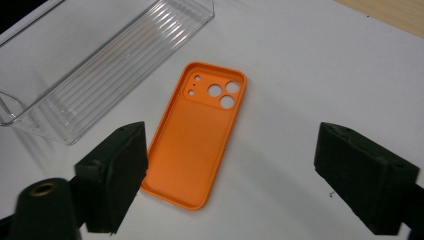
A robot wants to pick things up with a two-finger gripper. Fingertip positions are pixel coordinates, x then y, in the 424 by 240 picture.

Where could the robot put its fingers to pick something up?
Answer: [[161, 112], [239, 128]]

